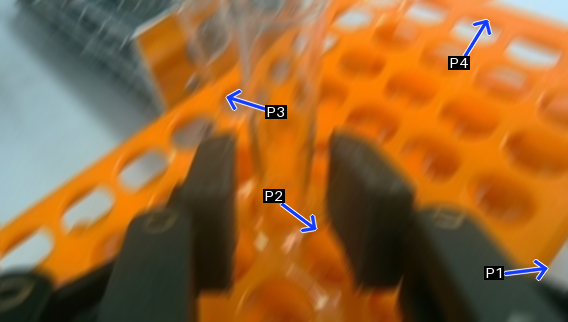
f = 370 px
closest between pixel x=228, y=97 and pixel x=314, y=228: pixel x=314, y=228
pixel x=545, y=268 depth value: 10.0 cm
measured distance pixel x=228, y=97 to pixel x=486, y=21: 11.1 cm
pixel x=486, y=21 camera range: 15.8 cm
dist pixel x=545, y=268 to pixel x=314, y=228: 6.0 cm
